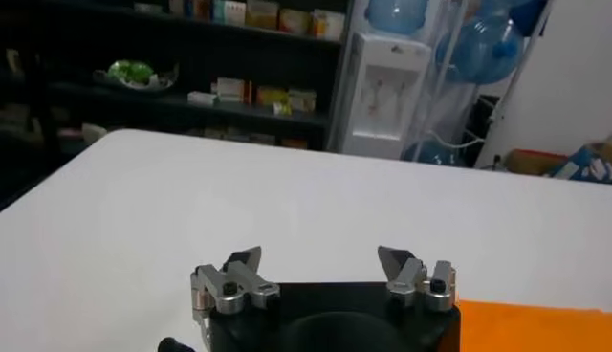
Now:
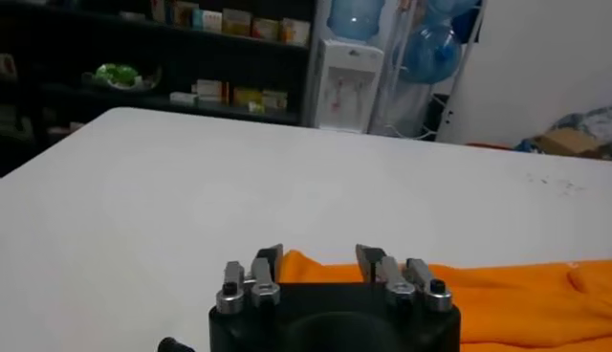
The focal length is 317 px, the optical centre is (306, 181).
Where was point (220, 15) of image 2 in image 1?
[243, 6]
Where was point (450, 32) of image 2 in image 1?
[509, 23]
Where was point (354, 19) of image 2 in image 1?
[396, 10]
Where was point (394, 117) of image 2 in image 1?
[434, 120]
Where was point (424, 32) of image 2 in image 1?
[479, 24]
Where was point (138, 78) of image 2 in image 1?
[153, 77]
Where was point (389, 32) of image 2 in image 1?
[434, 24]
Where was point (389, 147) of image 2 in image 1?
[489, 189]
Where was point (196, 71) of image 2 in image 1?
[216, 68]
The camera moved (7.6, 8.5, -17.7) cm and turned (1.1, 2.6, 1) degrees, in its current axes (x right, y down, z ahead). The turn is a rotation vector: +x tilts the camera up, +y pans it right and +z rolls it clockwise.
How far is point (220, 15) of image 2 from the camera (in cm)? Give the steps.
In image 1: (243, 6)
Lens distortion: small
Without the rotation = (243, 6) rotated by (-1.1, -2.6, -1) degrees = (226, 13)
Shift in x = 226 - 220 = 6 px, too small to triangulate
Depth ≈ 164.1 cm
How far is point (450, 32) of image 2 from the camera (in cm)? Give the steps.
In image 1: (509, 23)
Lens distortion: small
Without the rotation = (509, 23) rotated by (-1.1, -2.6, -1) degrees = (485, 31)
Shift in x = 485 - 450 = 35 px
Pixels from centre = 485 - 306 = 179 px
Depth = (focal length · move right - pixels from centre · move ahead) / shift = (317 · 7.6 - 179 · (-17.7)) / 35 = (2409.2 - (-3168.3)) / 35 = 5577.5 / 35 = 159.4 cm
